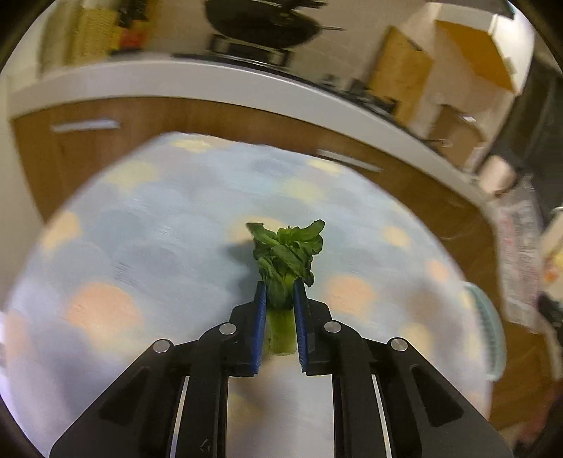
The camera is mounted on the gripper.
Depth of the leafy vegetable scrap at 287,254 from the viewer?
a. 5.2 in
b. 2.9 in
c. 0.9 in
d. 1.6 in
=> a. 5.2 in
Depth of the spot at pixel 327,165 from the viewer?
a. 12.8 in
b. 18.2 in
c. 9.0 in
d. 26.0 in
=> a. 12.8 in
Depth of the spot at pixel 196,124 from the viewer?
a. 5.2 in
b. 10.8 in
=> b. 10.8 in
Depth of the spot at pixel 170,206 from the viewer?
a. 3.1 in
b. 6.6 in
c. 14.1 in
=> b. 6.6 in
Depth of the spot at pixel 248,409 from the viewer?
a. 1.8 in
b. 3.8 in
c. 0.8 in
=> b. 3.8 in
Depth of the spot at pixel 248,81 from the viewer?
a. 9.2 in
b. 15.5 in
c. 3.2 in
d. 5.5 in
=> a. 9.2 in
